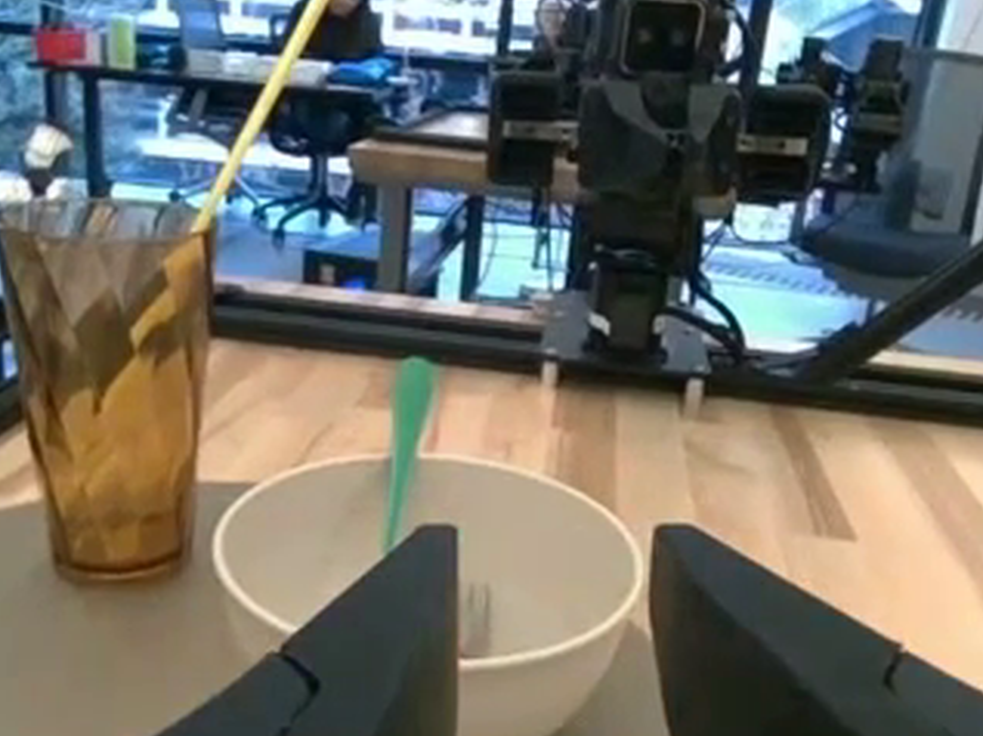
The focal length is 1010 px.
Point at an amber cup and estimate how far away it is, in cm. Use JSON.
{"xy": [103, 258], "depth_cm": 38.8}
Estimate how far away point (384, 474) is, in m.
0.424
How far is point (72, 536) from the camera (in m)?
0.435
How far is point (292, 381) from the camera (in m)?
0.714
